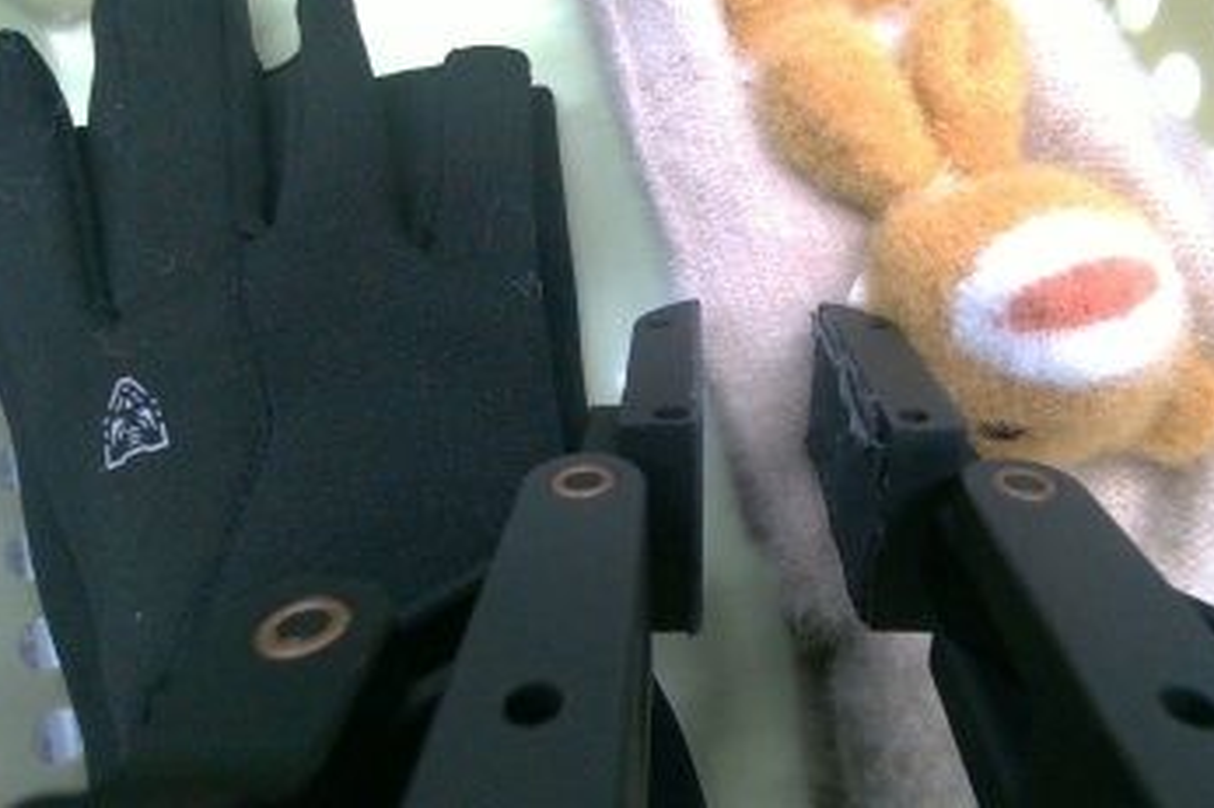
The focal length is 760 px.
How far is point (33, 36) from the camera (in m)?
0.15
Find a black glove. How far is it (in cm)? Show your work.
Location: (274, 313)
Endpoints: (1, 388), (567, 277)
Span in pixels = sqrt((567 - 1)^2 + (388 - 277)^2) = 577 px
Actual span: about 9.4 cm
Distance = focal length * actual span / span in pixels = 760 * 9.4 / 577 = 12.4 cm
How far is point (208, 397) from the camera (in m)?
0.11
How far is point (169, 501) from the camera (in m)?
0.11
